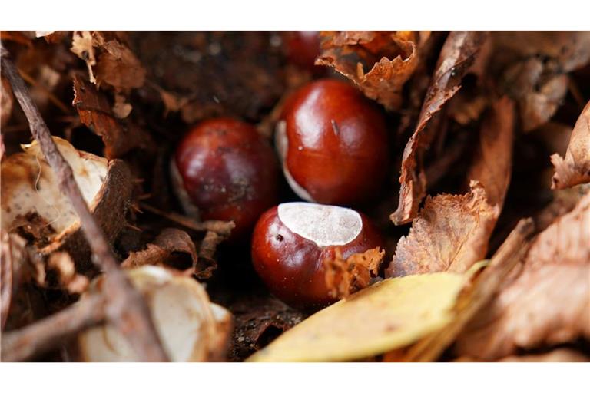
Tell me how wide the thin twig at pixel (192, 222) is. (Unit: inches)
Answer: 0.1 in
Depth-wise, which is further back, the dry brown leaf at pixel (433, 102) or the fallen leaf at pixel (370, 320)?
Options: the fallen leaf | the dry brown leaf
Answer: the dry brown leaf
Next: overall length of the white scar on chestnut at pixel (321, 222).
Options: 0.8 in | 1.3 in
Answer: 0.8 in
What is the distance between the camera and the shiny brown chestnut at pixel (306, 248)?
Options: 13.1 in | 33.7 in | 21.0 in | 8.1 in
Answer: 8.1 in
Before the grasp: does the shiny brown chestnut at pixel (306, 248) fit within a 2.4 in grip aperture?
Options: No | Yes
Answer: Yes
